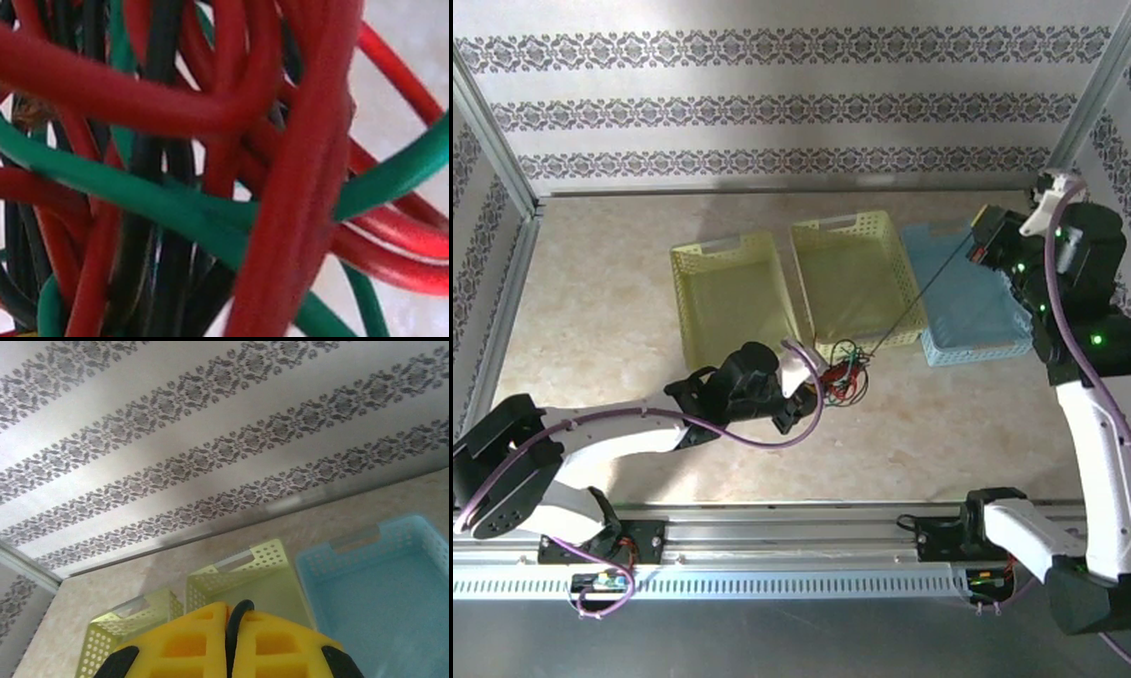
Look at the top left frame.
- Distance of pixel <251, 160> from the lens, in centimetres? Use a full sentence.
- Seen from the camera, pixel <251, 160> lies at a depth of 7.1 cm.
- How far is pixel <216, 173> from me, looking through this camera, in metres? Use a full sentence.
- Looking through the camera, pixel <216, 173> is about 0.071 m away.
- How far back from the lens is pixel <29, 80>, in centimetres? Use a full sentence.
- The depth of pixel <29, 80> is 4.4 cm.
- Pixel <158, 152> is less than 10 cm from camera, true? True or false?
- true
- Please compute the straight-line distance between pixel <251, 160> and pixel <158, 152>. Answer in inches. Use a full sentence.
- The Euclidean distance from pixel <251, 160> to pixel <158, 152> measures 0.4 in.
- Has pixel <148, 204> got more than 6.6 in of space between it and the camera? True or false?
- false
